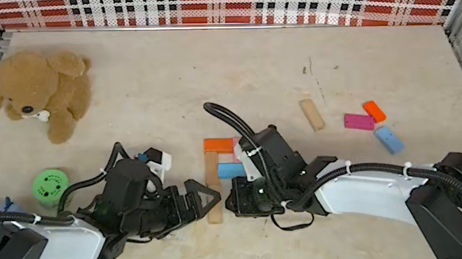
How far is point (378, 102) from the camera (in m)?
1.085
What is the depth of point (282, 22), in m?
1.279
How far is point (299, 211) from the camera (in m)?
0.688
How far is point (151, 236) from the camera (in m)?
0.840
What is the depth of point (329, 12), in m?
1.259
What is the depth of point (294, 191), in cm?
69.7
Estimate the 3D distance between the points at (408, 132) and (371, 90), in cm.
12.5
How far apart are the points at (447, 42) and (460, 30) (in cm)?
5.5
